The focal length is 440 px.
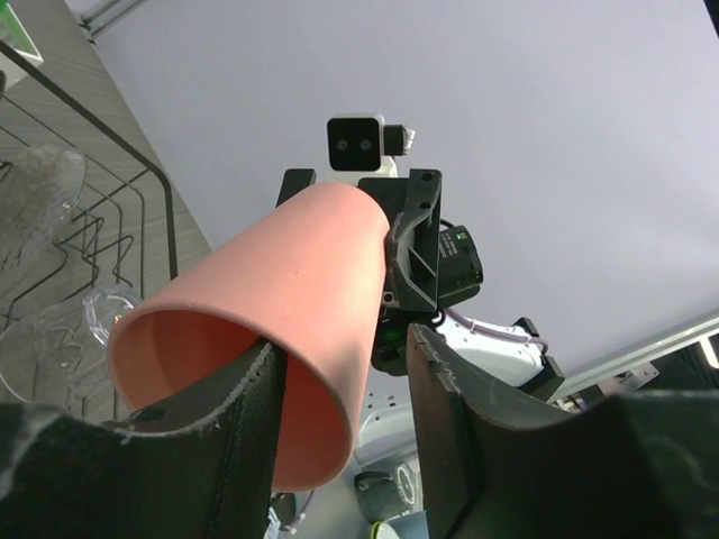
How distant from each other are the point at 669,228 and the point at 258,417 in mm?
898

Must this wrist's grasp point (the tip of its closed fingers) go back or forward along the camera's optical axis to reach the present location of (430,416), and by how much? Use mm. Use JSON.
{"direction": "back", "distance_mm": 46}

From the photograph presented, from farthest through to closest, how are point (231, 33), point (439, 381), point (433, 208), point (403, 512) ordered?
1. point (403, 512)
2. point (231, 33)
3. point (433, 208)
4. point (439, 381)

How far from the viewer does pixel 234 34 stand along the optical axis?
790 millimetres

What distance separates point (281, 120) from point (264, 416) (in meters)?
0.79

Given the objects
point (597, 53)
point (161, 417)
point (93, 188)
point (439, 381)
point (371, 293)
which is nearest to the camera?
point (161, 417)

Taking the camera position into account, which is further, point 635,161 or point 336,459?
point 635,161

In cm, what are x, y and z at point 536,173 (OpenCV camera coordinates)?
(31.4, -17.6, 78.4)

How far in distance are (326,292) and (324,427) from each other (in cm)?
4.6

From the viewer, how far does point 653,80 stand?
72.9cm

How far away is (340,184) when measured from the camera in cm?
22.5

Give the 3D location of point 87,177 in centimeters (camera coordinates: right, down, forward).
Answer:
(-35.6, -12.2, 56.8)

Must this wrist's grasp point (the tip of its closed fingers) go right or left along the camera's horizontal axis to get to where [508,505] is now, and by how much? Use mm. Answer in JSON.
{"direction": "right", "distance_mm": 24}

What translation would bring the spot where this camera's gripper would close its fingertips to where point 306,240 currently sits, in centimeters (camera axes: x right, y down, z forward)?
(-1.6, -2.9, 1.0)

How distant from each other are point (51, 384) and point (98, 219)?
0.23 metres

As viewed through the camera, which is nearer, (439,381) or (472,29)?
(439,381)

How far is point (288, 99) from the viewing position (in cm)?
80.5

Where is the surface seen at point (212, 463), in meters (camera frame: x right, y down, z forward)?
(-0.022, 0.029, 0.066)

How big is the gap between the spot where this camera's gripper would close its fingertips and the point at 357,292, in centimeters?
1.6

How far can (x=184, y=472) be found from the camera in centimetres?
5.6

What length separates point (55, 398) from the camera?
0.39m

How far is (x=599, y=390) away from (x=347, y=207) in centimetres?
90.7

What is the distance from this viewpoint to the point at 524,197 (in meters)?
0.80

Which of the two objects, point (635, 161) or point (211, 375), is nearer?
point (211, 375)

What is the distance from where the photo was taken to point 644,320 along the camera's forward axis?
2.694ft

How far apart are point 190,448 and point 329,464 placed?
0.09 meters

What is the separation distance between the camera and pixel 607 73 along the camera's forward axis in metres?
0.73
